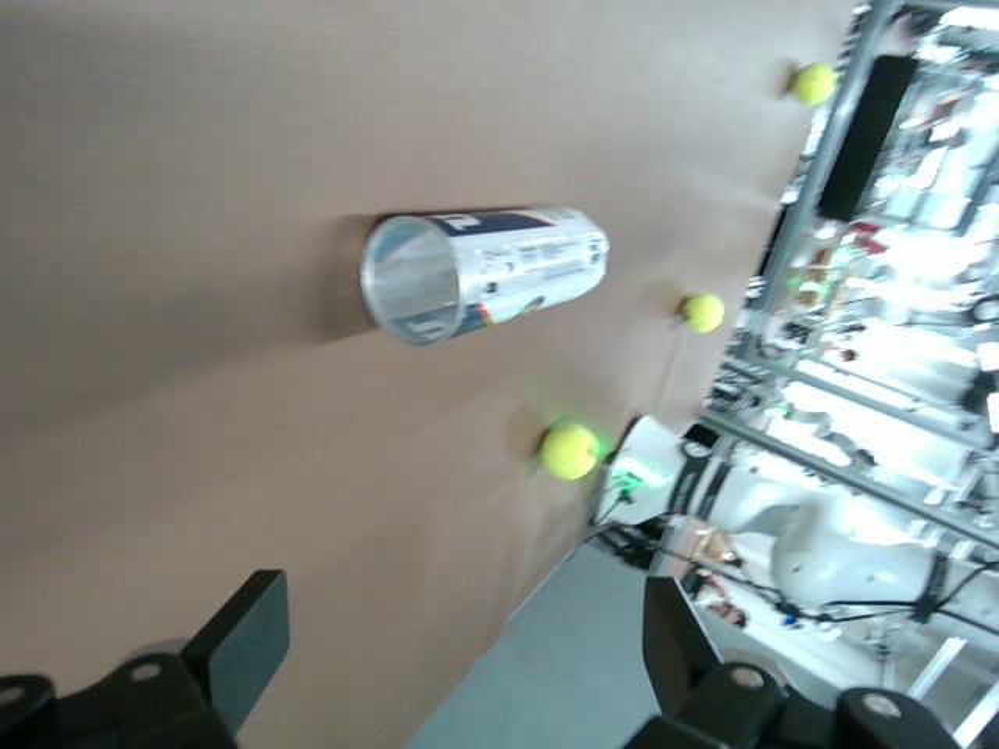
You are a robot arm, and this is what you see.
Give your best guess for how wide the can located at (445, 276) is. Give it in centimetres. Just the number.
7.2
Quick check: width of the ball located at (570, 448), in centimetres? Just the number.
6.9
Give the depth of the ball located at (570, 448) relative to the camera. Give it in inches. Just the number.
28.1
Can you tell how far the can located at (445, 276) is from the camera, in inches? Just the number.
13.8
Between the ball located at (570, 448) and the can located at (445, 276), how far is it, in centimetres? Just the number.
40.6
